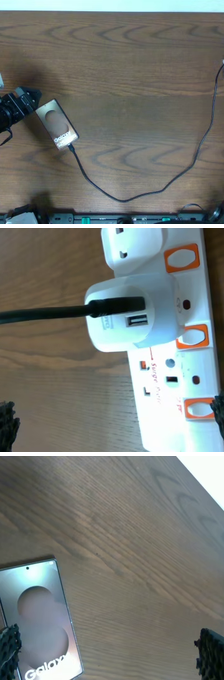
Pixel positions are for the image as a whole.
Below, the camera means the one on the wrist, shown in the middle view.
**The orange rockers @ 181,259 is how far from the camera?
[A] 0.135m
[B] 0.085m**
A

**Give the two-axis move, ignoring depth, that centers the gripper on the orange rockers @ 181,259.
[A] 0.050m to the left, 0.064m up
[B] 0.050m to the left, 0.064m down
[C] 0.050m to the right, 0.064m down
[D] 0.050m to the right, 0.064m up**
D

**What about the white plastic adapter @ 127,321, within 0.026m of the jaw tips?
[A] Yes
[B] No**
B

